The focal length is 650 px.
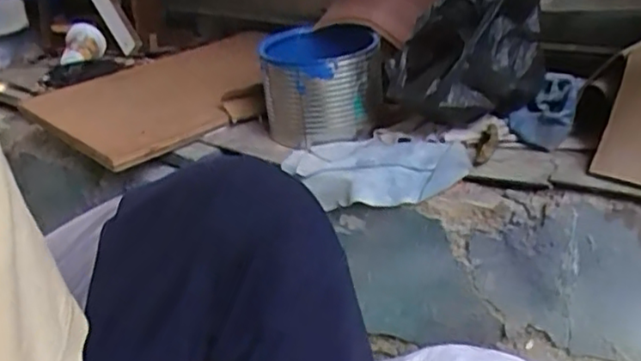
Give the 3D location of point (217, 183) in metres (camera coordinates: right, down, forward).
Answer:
(-0.069, 0.002, 0.435)

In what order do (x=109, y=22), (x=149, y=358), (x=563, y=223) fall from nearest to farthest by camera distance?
(x=149, y=358) → (x=563, y=223) → (x=109, y=22)

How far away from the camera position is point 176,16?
1.281 metres

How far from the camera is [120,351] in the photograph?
408 millimetres

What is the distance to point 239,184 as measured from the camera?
43.8 centimetres

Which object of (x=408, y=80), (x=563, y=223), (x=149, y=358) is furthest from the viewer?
(x=408, y=80)

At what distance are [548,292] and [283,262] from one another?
14.91 inches

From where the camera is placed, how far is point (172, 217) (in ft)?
1.365

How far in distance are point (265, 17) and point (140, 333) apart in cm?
88.0

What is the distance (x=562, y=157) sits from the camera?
0.677m

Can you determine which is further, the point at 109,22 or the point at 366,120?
the point at 109,22

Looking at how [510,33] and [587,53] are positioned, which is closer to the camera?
[510,33]

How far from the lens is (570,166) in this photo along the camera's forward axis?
0.660 metres

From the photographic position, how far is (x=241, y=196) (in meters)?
0.432

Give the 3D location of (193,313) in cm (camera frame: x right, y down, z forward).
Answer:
(-8.0, 8.4, 40.8)

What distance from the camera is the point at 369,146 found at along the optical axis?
0.770 m

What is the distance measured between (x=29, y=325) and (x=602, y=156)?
551 millimetres

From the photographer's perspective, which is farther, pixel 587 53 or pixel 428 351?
pixel 587 53

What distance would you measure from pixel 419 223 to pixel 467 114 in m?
0.141

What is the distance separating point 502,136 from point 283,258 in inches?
16.42

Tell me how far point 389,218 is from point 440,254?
0.068 meters

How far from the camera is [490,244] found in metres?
0.686

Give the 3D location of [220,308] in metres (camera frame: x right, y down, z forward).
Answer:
(-0.063, 0.081, 0.408)
